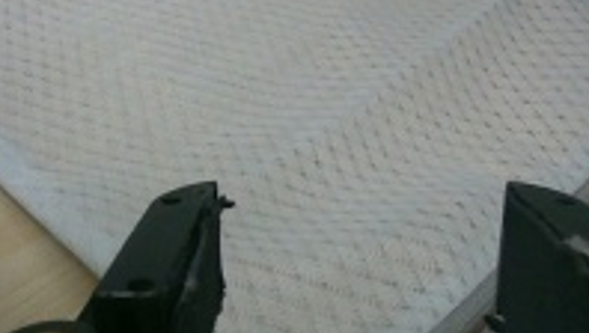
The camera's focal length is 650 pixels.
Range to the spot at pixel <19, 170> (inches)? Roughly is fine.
8 inches
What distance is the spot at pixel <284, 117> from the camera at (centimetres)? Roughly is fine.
22 centimetres
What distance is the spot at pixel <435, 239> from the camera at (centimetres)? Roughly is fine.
19 centimetres
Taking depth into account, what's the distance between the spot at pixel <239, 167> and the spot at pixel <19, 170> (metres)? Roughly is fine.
0.07 metres
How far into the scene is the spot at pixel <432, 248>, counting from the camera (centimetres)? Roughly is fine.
18 centimetres
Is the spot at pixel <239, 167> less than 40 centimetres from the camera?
Yes
